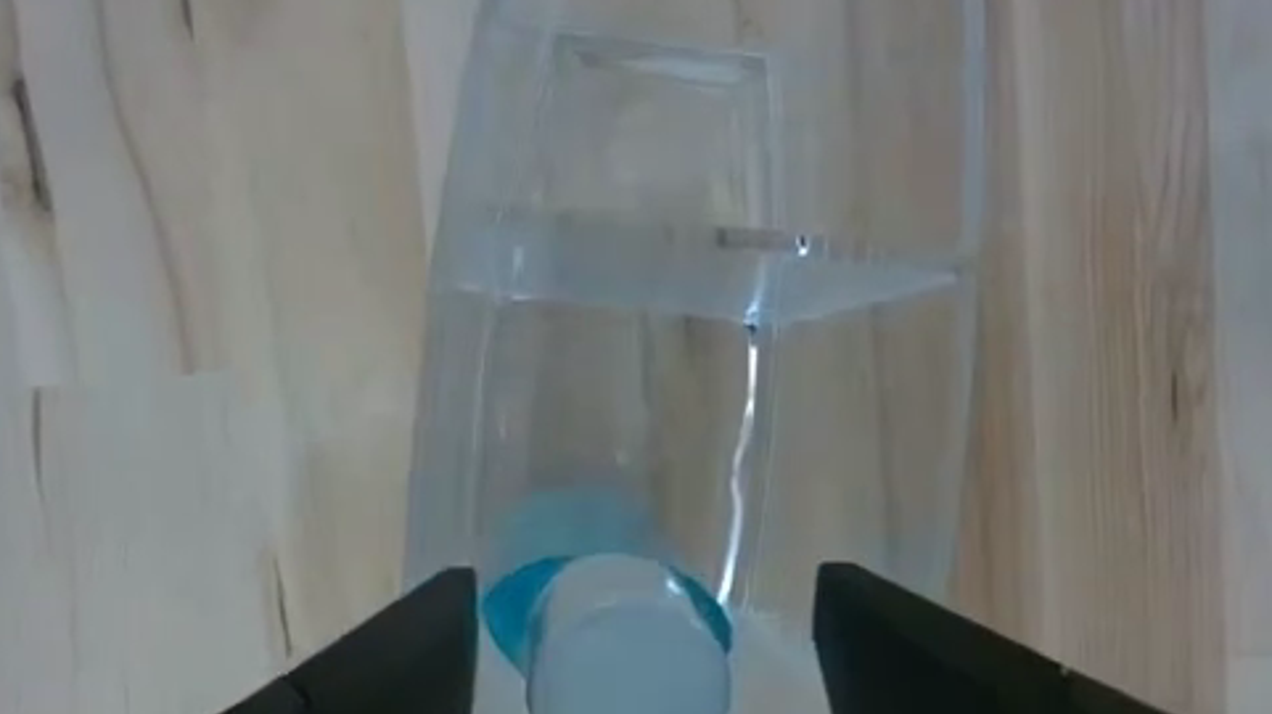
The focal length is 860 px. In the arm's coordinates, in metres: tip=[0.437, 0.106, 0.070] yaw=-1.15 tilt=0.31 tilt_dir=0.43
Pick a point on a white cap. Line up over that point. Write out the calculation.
White cap: pixel (630, 680)
Going straight down, the gripper lands at: (658, 597)
Offset right in the picture ≈ -0.004 m
Offset up in the picture ≈ -0.005 m
Picture right, in the arm's axes = (cos(yaw), sin(yaw)) = (cos(-1.15), sin(-1.15)) = (0.408, -0.913)
Picture up, in the arm's axes = (-sin(yaw), cos(yaw)) = (0.913, 0.408)
Move = offset right × picture right + offset up × picture up = -0.004 × (0.408, -0.913) + (-0.005) × (0.913, 0.408) = (-0.006, 0.002) m
Goal = tip + move = (0.437, 0.106) + (-0.006, 0.002) = (0.431, 0.108) m
Length of the move = √((-0.006)² + 0.002²) = 0.006 m
Lined up to begin with (within 0.02 m)? 0.006 < 0.02, so yes
